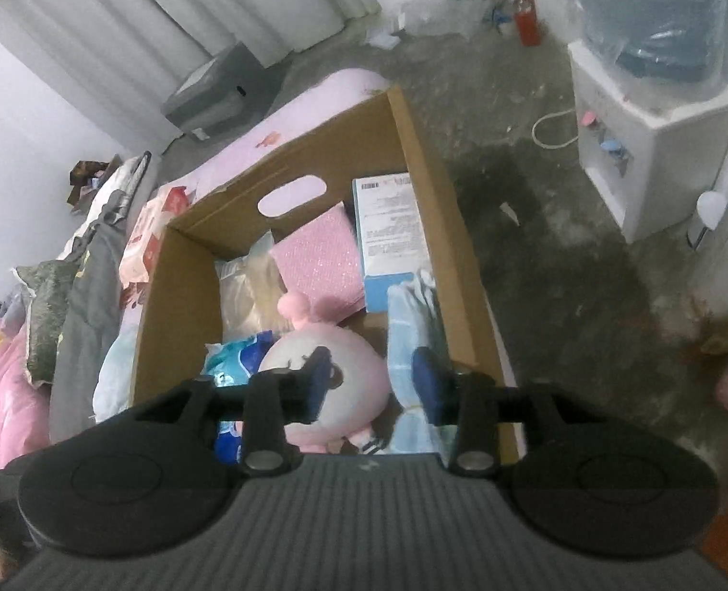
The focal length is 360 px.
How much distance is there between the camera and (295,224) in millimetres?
379

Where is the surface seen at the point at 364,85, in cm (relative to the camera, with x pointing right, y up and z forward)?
(-0.1, 35.8, 53.5)

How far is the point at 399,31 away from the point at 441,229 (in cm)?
175.3

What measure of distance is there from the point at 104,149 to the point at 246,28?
1.60 meters

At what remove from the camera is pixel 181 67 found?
1909 millimetres

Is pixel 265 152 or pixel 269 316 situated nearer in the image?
pixel 269 316

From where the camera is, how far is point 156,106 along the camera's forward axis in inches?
84.40

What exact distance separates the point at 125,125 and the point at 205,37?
3.636ft

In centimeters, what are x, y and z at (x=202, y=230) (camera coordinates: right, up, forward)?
(-18.6, 7.3, 37.7)

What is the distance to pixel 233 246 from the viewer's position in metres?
0.40

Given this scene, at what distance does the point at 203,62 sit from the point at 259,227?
2.37 meters

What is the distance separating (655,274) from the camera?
0.59 m

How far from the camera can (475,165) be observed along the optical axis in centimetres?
92.8

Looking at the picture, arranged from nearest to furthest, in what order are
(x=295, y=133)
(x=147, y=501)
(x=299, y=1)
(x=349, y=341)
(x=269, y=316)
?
(x=147, y=501)
(x=349, y=341)
(x=269, y=316)
(x=295, y=133)
(x=299, y=1)

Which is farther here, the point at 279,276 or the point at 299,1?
the point at 299,1

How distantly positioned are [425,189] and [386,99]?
0.14 metres

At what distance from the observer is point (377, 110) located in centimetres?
27.8

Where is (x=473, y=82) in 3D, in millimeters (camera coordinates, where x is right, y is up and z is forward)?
(384, 747, 1051)

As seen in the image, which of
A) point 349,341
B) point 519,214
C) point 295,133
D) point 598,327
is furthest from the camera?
point 519,214

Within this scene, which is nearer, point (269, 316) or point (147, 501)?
point (147, 501)

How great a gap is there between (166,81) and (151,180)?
1.99m

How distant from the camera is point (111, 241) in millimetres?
631

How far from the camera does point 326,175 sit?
33.3 cm
